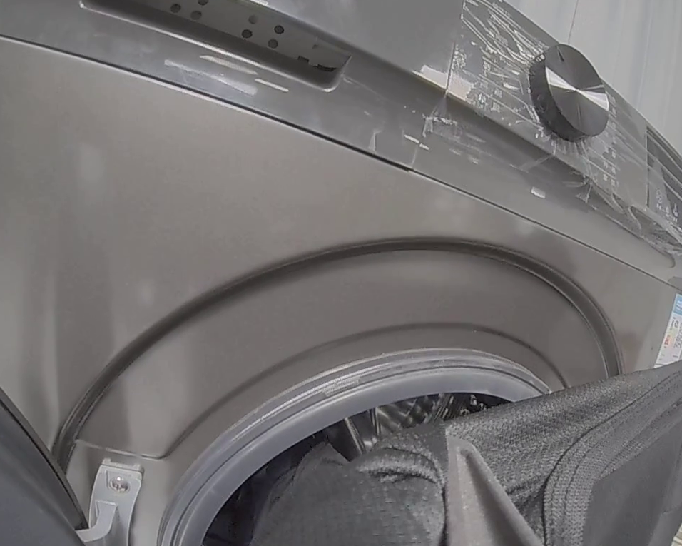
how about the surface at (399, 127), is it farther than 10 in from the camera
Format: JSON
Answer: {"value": false}
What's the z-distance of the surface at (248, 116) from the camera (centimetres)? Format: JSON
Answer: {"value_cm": 14.8}
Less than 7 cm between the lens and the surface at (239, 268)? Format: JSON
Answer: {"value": false}
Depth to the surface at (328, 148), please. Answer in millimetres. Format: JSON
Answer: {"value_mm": 158}
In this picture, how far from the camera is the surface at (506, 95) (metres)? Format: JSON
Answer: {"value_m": 0.167}
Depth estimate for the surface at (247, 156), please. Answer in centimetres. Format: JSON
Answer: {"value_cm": 15.2}
